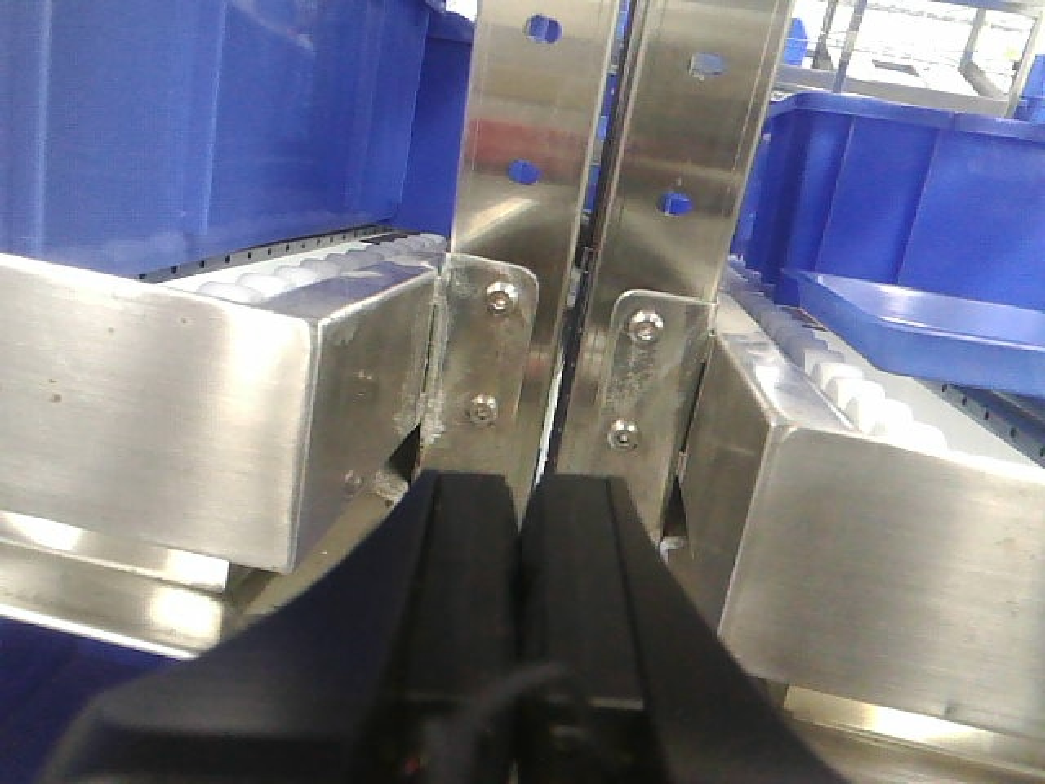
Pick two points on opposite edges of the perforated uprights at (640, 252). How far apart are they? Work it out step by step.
True size ≈ 4.9 cm
Edge pixels: (594, 242), (721, 271)
Apparent size = √((721 − 594)² + (271 − 242)²) = 130 px
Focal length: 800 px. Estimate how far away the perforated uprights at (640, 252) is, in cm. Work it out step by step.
Depth = focal length × true size / apparent size = 800 × 4.9 / 130 = 30.2 cm
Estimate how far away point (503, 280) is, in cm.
31.2
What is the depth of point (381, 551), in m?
0.089
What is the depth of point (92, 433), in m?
0.200
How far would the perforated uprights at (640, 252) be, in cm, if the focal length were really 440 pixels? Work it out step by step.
Depth = focal length × true size / apparent size = 440 × 4.9 / 130 = 16.6 cm
